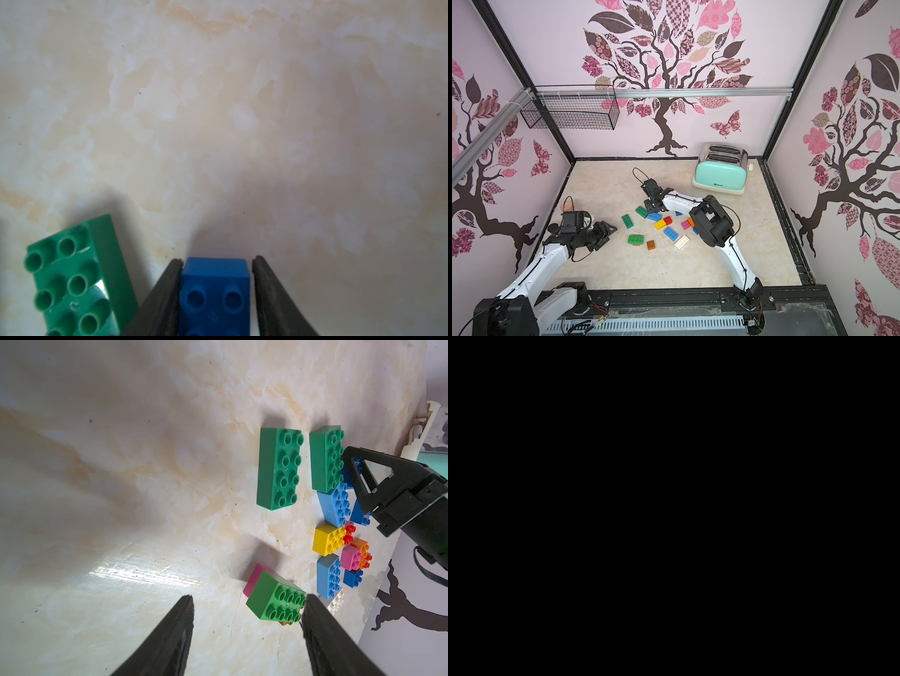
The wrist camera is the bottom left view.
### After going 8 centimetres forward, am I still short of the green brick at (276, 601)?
No.

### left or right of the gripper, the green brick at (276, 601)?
Right.

